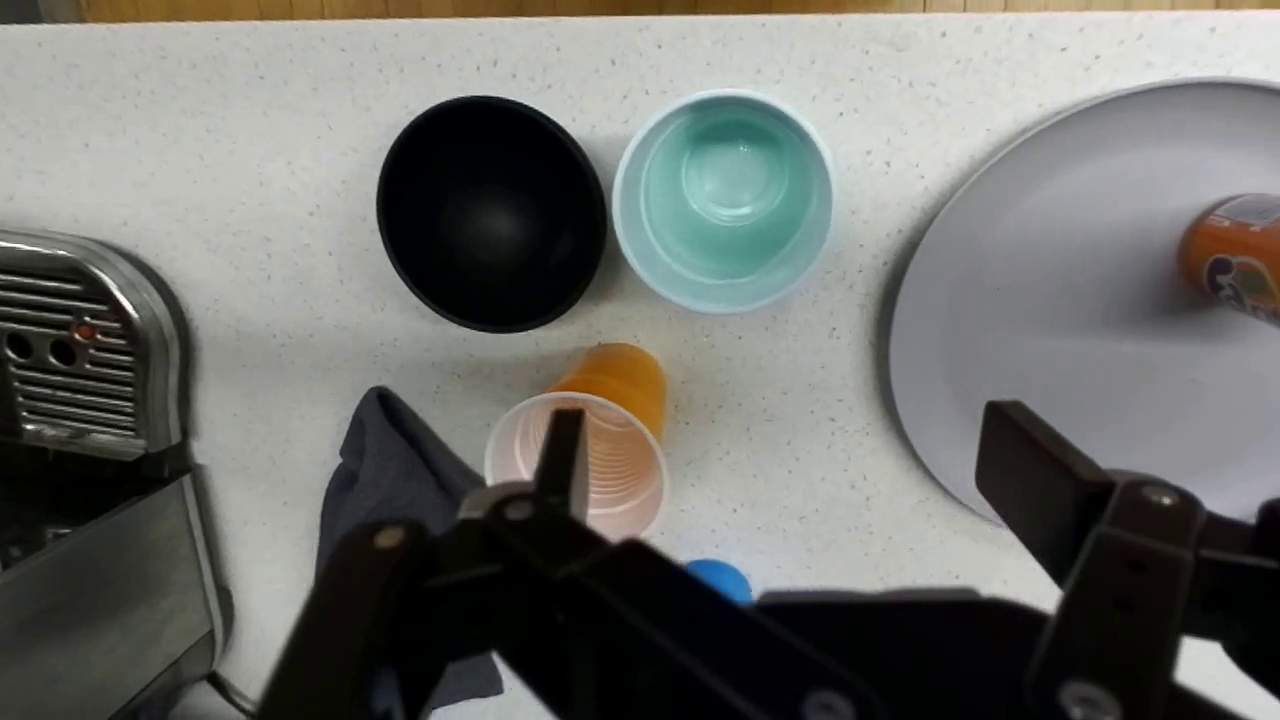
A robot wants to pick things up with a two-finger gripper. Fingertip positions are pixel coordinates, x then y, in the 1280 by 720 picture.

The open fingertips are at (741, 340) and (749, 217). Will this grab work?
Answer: Yes

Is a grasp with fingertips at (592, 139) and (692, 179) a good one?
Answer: Yes

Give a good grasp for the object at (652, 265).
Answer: [[593, 146], [702, 157]]

